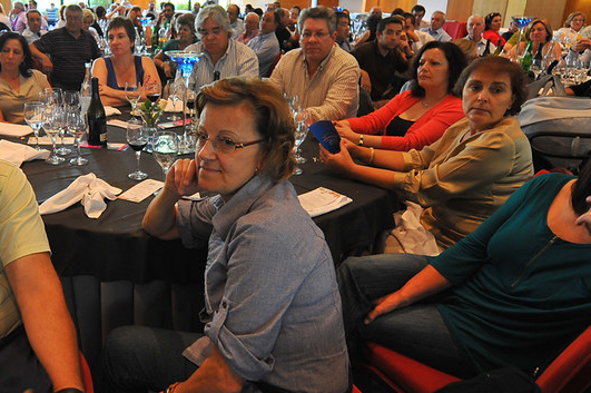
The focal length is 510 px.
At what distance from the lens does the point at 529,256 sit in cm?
180

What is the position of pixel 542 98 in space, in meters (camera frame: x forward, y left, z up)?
(4.40, -1.85, 0.76)

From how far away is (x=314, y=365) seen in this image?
131 centimetres

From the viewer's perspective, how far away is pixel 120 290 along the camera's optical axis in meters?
1.91

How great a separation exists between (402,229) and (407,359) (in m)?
0.76

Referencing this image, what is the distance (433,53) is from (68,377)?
8.79ft

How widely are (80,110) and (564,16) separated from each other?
15.5m

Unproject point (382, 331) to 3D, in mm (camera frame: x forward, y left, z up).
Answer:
(1925, -290, -482)

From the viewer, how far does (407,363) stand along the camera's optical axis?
73.7 inches

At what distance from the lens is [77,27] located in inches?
211

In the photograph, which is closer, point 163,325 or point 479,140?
point 163,325

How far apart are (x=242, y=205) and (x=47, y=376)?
0.70m

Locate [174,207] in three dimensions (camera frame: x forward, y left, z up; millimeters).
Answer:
(1714, 424, -39)

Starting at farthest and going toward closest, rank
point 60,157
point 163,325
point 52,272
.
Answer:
point 60,157 > point 163,325 > point 52,272

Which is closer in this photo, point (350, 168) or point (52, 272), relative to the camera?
point (52, 272)

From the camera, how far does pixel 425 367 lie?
1867 millimetres

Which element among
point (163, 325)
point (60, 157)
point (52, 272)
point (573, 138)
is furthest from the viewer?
point (573, 138)

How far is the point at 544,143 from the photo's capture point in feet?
14.1

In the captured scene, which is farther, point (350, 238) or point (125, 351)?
point (350, 238)

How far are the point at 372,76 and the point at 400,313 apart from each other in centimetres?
444

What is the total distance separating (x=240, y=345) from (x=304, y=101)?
297 centimetres

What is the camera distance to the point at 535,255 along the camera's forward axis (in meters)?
1.79

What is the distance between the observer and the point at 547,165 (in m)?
4.61
